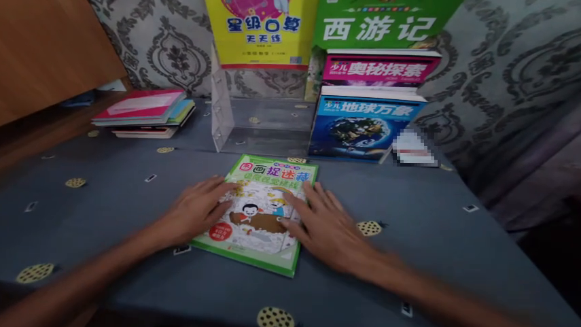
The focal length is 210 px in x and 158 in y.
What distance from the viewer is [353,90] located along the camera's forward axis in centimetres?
33.4

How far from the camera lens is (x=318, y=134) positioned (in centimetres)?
41.0

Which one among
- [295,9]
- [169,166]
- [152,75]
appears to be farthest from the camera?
[152,75]

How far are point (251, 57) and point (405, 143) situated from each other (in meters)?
0.45

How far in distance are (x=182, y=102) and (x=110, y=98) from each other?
10.79 inches

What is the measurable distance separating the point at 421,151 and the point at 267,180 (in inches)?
13.71

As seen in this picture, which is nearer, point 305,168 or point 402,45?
point 402,45

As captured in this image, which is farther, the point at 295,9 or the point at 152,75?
the point at 152,75

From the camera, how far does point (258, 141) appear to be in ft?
1.64

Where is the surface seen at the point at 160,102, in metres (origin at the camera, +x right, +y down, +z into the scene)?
(-0.351, -0.214, 0.510)

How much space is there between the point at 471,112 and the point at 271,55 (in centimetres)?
73.6

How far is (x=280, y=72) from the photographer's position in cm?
61.6

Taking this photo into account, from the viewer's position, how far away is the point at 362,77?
1.067 feet

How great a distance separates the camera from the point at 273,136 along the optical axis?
1.664ft

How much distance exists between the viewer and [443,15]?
26.2 cm

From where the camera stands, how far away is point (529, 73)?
25.15 inches

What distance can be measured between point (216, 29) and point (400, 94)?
0.34 meters

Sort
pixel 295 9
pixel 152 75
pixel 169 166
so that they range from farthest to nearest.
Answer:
pixel 152 75
pixel 169 166
pixel 295 9

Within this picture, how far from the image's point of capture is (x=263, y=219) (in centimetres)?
36.2

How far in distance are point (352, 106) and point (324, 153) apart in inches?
6.42

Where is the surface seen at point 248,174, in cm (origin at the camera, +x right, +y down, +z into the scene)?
(-8.4, 2.8, 42.5)

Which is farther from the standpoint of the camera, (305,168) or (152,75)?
(152,75)

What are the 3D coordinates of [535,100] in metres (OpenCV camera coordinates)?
(0.743, -0.268, 0.734)
